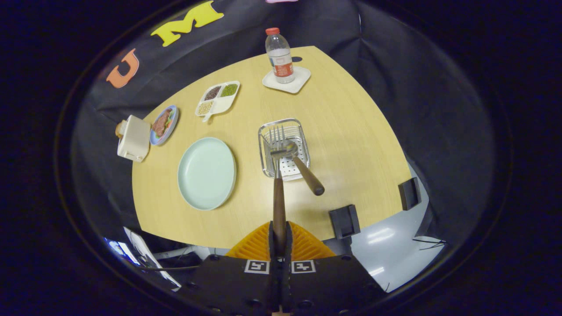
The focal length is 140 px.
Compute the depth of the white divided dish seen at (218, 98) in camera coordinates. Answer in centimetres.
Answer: approx. 39.4 centimetres
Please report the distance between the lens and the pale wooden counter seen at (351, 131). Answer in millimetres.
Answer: approx. 304 millimetres
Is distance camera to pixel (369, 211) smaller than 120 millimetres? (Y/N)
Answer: N
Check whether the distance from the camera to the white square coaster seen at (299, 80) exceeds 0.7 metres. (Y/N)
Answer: N
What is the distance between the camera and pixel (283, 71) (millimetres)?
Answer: approx. 320 millimetres
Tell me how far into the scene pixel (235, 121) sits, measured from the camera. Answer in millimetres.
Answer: approx. 371 millimetres
